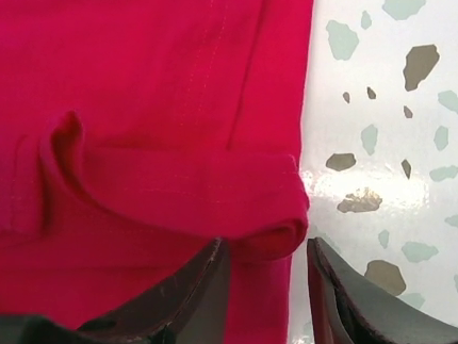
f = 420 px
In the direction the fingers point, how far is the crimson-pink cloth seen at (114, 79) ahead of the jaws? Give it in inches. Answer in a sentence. Along where the gripper points, the separation between its tips and the crimson-pink cloth is 2.8 inches.
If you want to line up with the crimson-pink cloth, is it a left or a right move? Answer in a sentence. From the hand's current position, the crimson-pink cloth is to the left.
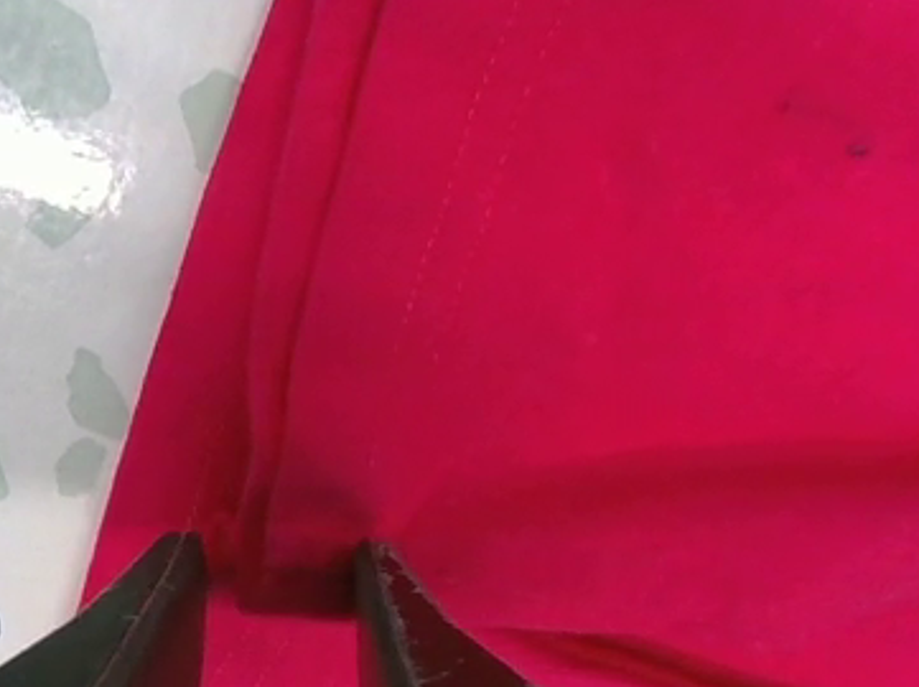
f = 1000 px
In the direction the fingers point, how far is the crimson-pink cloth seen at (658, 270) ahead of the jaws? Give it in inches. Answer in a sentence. Along where the gripper points, the separation between its tips and the crimson-pink cloth is 1.0 inches.
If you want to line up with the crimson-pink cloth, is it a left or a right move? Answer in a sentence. From the hand's current position, the crimson-pink cloth is to the right.
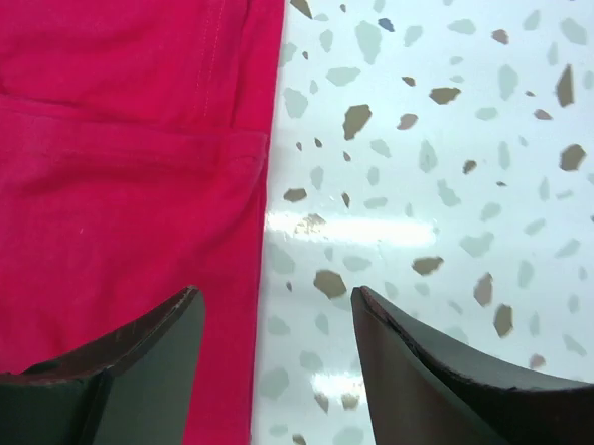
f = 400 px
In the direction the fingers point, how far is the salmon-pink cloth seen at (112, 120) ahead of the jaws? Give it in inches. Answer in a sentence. Along where the gripper points, the separation between its tips and the salmon-pink cloth is 4.7 inches.
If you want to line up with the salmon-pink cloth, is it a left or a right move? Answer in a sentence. From the hand's current position, the salmon-pink cloth is to the left.
